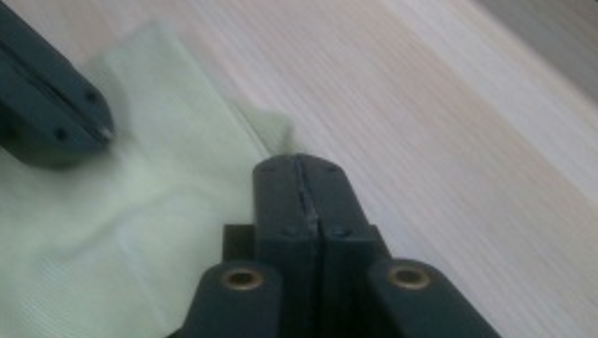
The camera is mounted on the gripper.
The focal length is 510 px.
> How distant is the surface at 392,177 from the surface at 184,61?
7.4cm
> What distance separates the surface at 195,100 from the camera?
15.0cm
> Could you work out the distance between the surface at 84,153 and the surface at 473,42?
12.1cm
